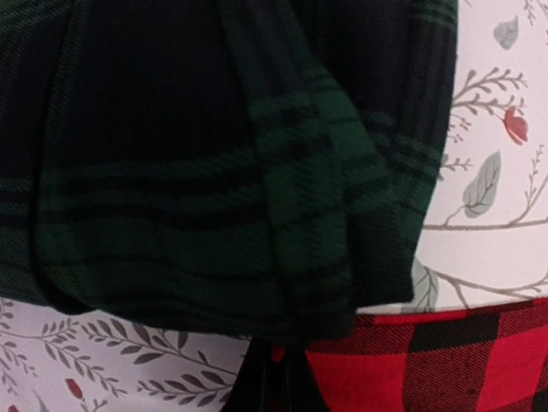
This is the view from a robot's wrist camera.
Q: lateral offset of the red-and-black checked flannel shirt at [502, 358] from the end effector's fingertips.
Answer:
Right: 9.5 cm.
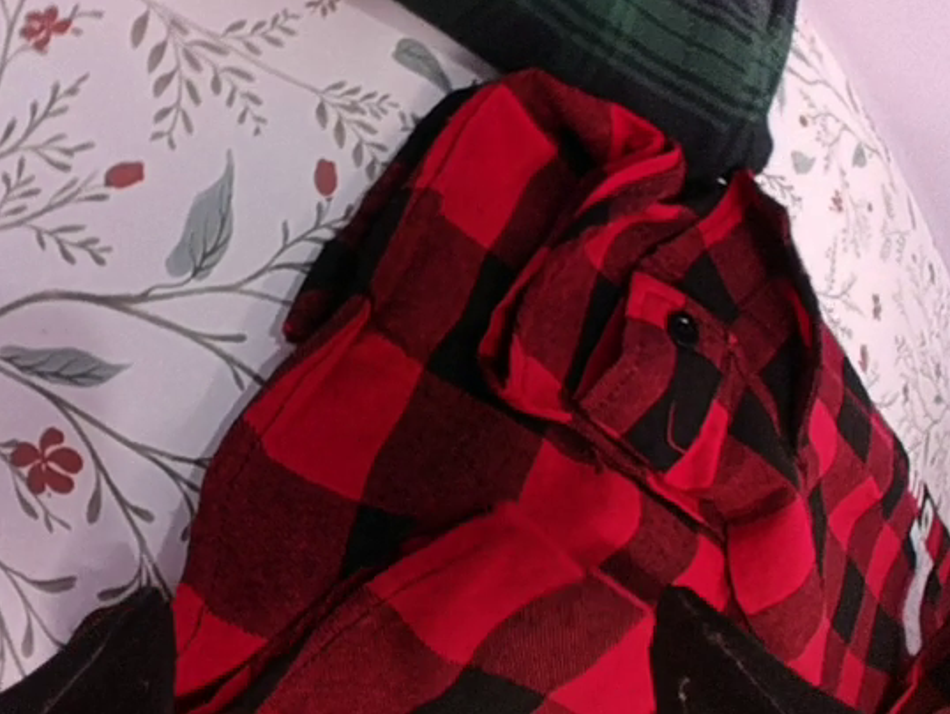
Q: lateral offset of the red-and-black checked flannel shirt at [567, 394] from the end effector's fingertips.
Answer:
Right: 4.2 cm.
